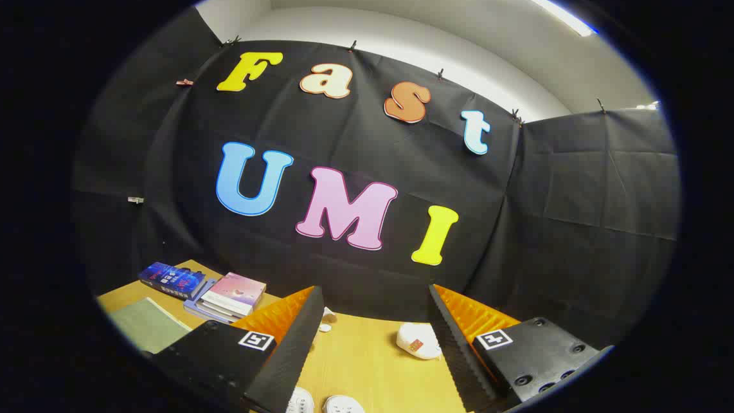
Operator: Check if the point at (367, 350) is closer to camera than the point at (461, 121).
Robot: Yes
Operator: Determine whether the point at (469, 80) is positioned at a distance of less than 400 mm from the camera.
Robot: No
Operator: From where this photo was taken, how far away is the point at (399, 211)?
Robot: It's roughly 859 mm from the lens.
